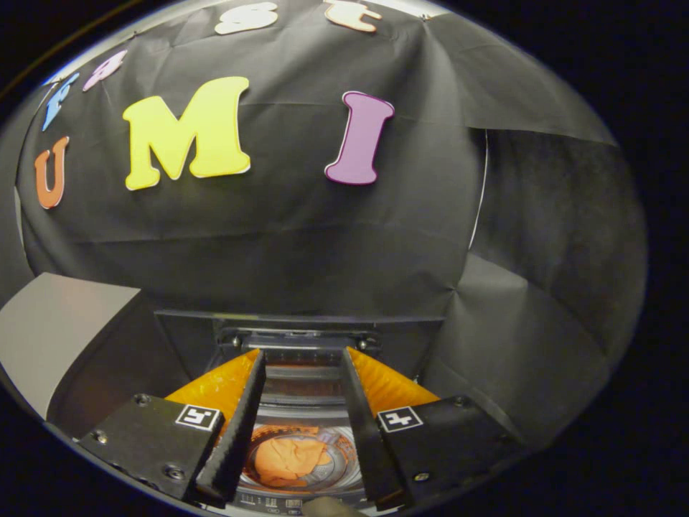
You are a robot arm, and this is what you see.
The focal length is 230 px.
camera proximity pixel [251, 239] vs the raised lid at [298, 327] = The raised lid at [298, 327].
estimated depth of pixel [369, 110] = 18 inches.
nearest to cam (pixel [443, 401]|pixel [245, 192]) = Pixel [443, 401].
more distant: pixel [450, 132] or pixel [181, 122] = Pixel [450, 132].
pixel [414, 125] camera range = 20 inches.
